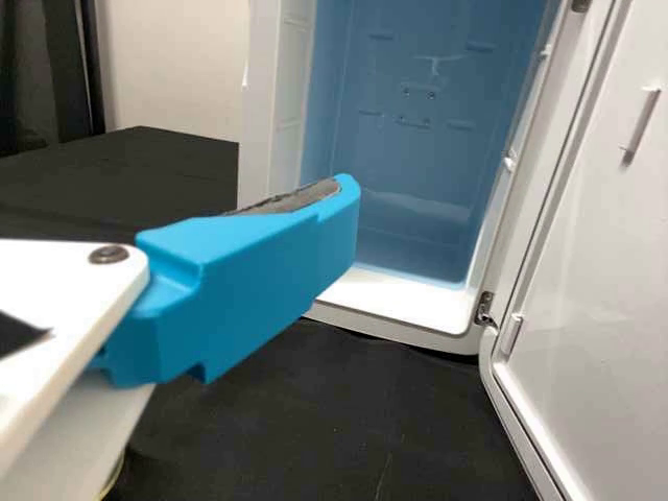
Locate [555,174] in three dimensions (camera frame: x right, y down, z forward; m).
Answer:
(0.155, -0.052, 0.315)

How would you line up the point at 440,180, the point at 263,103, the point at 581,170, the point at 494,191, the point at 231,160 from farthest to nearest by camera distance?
the point at 231,160 → the point at 440,180 → the point at 494,191 → the point at 263,103 → the point at 581,170

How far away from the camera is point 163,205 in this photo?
2.301 feet

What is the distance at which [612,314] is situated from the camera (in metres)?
0.26

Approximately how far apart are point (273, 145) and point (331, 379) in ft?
0.69

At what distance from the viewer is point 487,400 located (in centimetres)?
38.5

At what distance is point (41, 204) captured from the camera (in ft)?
2.15

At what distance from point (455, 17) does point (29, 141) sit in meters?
1.00

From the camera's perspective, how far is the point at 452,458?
12.92 inches

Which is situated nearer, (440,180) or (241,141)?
(241,141)

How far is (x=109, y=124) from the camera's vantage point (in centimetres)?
119.8

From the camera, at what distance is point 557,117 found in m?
0.32

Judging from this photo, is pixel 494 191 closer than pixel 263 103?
No

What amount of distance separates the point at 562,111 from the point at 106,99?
1157mm

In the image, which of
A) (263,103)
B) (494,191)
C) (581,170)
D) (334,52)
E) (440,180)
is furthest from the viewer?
(440,180)

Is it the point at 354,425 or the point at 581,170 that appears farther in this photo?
the point at 354,425

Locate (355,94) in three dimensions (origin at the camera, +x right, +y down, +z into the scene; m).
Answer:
(0.031, -0.191, 0.555)

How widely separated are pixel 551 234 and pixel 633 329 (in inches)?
3.86

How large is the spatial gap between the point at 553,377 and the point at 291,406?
189mm

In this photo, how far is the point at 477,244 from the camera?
45.9 centimetres

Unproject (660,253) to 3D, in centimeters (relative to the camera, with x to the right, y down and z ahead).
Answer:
(16.3, 0.1, 22.6)

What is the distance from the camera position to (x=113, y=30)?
1.09 metres

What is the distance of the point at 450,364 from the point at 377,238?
212 millimetres
